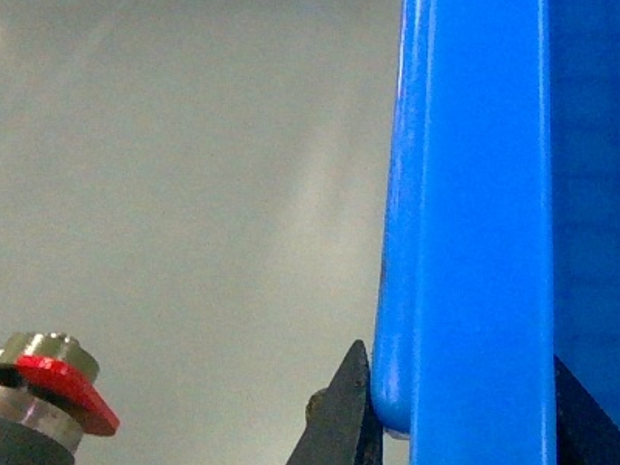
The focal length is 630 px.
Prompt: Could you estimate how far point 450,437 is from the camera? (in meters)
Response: approximately 0.064m

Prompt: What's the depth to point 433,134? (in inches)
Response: approximately 2.9in

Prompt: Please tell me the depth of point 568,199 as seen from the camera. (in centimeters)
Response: approximately 22.4cm

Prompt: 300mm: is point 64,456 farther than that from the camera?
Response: yes

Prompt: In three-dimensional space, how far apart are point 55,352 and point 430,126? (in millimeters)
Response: approximately 421mm

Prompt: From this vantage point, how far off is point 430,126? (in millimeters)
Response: approximately 75mm

